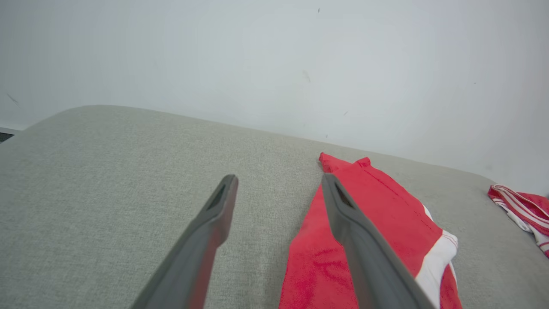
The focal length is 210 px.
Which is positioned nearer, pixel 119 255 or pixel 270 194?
pixel 119 255

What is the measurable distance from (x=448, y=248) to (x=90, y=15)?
775 mm

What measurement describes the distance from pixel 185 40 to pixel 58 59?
342 millimetres

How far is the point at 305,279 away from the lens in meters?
0.166

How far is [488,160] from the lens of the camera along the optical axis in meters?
0.722

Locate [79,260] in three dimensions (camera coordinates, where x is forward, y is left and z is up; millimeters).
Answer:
(155, 153, -91)

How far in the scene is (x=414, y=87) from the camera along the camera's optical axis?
583 millimetres

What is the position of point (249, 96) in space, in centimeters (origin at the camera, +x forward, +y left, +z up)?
(58.1, 6.8, 13.6)

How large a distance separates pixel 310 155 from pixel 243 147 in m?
0.109

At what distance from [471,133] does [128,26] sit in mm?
1044

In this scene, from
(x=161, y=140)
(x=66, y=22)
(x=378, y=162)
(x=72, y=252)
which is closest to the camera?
(x=72, y=252)

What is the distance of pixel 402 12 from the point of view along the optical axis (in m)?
0.485

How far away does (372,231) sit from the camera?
68 mm

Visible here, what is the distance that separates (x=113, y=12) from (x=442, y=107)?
912 millimetres

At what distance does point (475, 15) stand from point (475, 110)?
0.284 meters

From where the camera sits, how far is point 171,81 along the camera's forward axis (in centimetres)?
55.1

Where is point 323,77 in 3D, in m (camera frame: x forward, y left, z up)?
(0.560, -0.133, 0.183)

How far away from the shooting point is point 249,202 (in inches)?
9.24

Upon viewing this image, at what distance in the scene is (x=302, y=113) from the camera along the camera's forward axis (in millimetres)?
611

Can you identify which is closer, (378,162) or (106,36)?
(378,162)

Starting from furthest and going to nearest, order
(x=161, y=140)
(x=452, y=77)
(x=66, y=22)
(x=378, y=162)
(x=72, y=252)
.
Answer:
(x=452, y=77) > (x=66, y=22) > (x=378, y=162) > (x=161, y=140) > (x=72, y=252)

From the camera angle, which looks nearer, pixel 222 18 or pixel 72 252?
pixel 72 252

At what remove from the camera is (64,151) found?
247 mm
